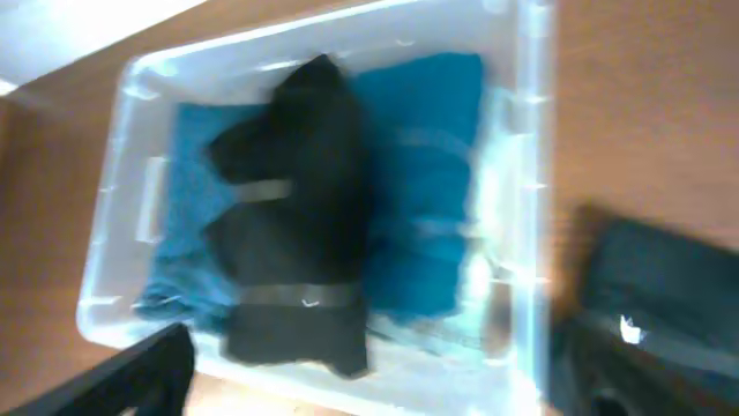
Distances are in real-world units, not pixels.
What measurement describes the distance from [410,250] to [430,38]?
0.163 metres

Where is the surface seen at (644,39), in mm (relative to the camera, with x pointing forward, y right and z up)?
(314, 236, 141)

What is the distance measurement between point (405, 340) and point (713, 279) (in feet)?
0.718

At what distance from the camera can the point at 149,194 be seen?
0.398 metres

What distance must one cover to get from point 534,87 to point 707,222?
0.608 feet

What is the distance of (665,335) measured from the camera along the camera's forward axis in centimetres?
24.4

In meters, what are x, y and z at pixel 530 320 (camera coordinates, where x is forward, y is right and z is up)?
(0.205, 0.090, -0.063)

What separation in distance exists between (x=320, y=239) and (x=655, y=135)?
27.9cm

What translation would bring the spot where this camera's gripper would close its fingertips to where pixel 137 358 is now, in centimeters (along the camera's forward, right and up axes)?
(-2.0, -4.6, 0.4)

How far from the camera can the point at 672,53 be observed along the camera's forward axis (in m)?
0.304

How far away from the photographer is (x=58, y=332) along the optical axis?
581 mm

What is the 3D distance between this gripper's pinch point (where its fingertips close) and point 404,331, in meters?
0.240

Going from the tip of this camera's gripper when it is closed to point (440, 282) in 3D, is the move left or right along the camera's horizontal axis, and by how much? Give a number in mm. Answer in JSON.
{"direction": "right", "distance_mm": 52}

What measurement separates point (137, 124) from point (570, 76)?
0.428 m

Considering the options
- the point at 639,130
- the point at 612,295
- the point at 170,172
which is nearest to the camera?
the point at 612,295

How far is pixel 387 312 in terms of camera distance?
0.902ft

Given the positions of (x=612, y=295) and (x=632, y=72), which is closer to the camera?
(x=612, y=295)

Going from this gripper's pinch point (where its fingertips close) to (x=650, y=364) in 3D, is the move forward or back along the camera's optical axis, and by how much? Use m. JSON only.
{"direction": "back", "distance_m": 0.026}

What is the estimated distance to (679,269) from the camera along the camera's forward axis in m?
0.249

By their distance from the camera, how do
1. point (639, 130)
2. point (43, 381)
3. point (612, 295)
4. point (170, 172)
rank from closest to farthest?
point (612, 295) < point (639, 130) < point (170, 172) < point (43, 381)

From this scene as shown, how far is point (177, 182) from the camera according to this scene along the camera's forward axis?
371mm

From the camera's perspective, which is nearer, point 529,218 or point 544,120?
point 529,218

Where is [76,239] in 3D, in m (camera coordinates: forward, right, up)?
(0.603, -0.470, -0.054)

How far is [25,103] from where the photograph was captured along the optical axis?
2.495 ft

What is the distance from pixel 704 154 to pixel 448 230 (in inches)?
8.25

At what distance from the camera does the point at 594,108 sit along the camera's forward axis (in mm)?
321

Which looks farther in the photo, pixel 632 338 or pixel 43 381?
pixel 43 381
